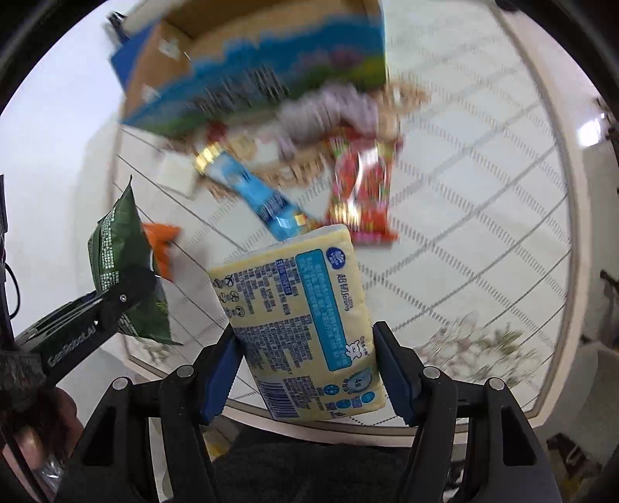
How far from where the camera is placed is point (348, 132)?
203mm

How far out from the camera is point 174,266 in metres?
0.304

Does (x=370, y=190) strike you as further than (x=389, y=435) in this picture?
No

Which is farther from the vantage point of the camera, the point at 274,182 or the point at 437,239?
the point at 274,182

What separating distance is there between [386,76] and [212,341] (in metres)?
0.392

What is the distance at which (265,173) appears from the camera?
24.7 centimetres

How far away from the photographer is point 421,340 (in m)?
0.211

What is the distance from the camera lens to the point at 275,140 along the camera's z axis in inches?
9.47

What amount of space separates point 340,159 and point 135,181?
14.42 inches

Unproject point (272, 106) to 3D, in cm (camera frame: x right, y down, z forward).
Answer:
(-4.1, -18.0, 23.2)

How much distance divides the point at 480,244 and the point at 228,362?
0.228 metres

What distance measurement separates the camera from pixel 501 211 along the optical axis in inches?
6.85

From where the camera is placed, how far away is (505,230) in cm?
17.4

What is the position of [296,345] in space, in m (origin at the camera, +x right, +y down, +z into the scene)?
(-0.005, 0.035, 0.097)

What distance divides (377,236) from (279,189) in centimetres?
11.3

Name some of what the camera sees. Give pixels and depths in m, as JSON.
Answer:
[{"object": "green packet", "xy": [116, 255], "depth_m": 0.130}, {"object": "blue packet", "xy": [263, 196], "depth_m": 0.229}, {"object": "red packet", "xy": [363, 193], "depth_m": 0.206}, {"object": "pale yellow tissue pack", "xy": [301, 329], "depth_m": 0.095}]

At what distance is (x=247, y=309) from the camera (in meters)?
0.096
